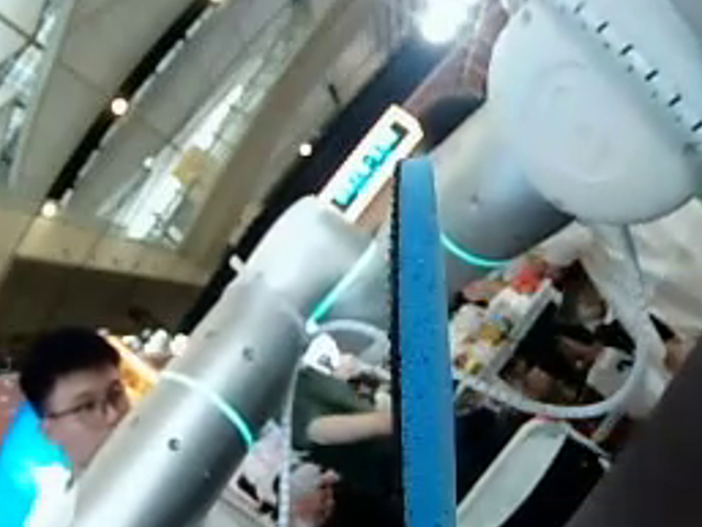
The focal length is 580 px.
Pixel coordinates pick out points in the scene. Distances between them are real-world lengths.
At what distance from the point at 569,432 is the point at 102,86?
5.475m

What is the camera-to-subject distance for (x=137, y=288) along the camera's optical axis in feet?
23.652

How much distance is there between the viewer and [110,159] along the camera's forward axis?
5956mm

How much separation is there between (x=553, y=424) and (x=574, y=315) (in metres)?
0.903

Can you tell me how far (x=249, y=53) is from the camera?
6625 mm

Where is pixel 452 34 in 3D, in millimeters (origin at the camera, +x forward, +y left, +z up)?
(6515, -1131, 2802)

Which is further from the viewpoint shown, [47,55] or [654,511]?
[47,55]

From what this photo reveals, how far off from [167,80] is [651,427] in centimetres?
619.8

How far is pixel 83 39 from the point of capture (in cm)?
471.6

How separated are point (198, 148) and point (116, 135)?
1215 mm

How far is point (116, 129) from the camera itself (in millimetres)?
5782

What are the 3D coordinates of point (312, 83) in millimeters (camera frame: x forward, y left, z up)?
(7002, 524, 2265)

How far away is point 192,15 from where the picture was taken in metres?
5.677

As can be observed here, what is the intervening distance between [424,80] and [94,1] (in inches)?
159.07

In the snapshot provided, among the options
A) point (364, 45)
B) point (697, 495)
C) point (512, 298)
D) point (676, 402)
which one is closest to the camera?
point (697, 495)

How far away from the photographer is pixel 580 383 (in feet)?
9.099

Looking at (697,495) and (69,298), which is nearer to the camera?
(697,495)

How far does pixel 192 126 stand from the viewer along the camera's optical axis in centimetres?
669.1

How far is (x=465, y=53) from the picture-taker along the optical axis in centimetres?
651.7

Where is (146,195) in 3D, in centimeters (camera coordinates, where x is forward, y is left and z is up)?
(667.3, 249.7, 86.2)

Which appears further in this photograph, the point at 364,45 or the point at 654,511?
the point at 364,45

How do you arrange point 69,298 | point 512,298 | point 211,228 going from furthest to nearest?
1. point 211,228
2. point 69,298
3. point 512,298

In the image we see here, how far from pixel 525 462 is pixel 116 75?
5.499 metres
